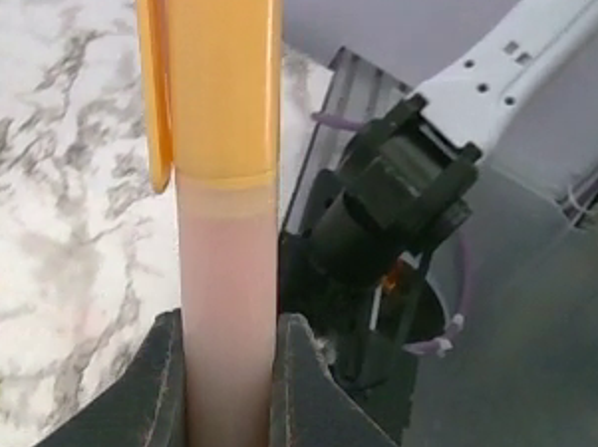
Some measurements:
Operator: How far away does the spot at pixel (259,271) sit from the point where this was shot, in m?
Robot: Roughly 0.109m.
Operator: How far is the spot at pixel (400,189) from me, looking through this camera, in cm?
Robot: I'd estimate 49.0cm.
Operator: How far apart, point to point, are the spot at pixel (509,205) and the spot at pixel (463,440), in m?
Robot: Roughly 0.314m in a straight line.
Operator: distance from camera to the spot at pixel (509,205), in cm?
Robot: About 79.4cm.
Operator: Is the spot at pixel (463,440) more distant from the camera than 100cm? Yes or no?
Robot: no
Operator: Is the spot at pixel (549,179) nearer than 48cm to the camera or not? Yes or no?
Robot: no
